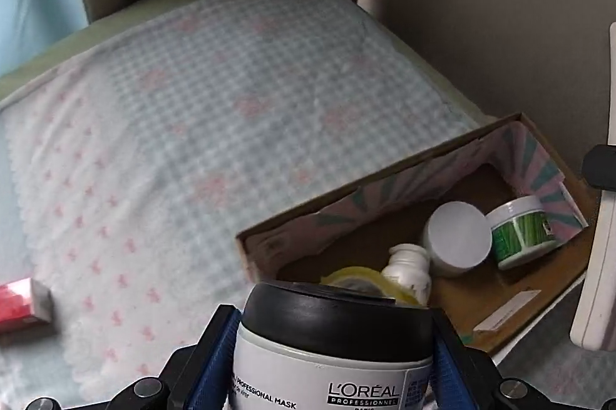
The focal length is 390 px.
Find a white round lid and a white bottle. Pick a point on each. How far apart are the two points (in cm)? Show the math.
White round lid: at (458, 233), depth ≈ 36.4 cm
White bottle: at (406, 267), depth ≈ 34.5 cm
Gap across the image ≈ 6.3 cm
Depth gap = 36.4 − 34.5 = 1.9 cm
Distance = √(gap across the image² + depth gap²) = √(6.3² + 1.9²) = 6.6 cm
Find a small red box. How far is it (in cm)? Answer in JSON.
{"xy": [20, 304], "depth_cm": 28.9}
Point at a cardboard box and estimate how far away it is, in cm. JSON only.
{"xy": [504, 160], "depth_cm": 42.0}
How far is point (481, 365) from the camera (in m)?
0.08
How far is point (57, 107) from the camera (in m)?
0.43
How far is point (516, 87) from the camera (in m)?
0.61
